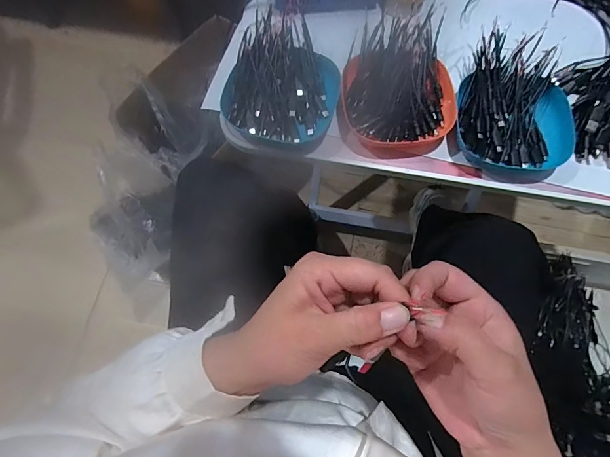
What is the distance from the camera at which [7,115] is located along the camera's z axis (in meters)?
1.155

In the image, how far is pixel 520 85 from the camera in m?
0.458

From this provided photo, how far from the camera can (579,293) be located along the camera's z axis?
755 millimetres

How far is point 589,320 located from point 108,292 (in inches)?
44.04

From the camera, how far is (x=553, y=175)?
0.451m

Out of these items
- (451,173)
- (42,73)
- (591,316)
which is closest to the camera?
(451,173)

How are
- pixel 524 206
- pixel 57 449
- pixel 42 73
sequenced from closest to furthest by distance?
pixel 57 449 → pixel 524 206 → pixel 42 73

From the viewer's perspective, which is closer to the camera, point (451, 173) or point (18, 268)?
point (451, 173)

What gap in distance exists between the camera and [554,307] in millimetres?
710

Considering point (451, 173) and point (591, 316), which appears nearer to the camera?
point (451, 173)

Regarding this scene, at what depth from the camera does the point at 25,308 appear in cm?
110.9

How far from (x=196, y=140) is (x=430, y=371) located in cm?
64.9

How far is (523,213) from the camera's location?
995mm

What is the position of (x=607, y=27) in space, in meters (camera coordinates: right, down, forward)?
(0.431, -0.286, 0.520)

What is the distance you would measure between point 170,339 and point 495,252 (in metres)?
0.354

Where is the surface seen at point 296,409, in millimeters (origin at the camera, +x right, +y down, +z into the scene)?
(-7, 151, 311)

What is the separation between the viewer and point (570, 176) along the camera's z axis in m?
0.451

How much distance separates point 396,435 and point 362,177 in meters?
0.778

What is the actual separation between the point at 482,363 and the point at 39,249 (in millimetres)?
1208

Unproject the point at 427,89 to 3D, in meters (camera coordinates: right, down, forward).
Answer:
(0.156, -0.177, 0.470)

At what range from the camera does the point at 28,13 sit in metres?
1.204

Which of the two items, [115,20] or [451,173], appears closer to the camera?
[451,173]

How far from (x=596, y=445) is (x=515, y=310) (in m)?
0.548
